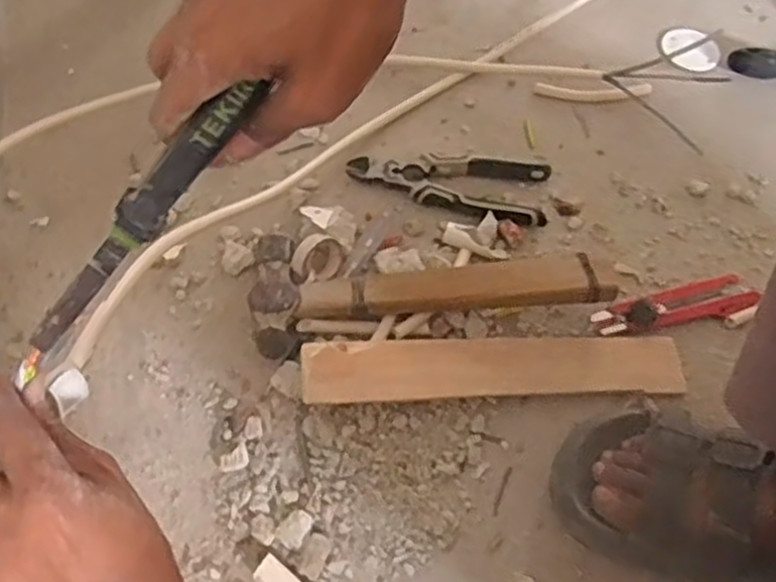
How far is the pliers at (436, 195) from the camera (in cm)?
70.3
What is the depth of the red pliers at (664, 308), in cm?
63.3
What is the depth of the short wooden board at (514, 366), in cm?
59.8
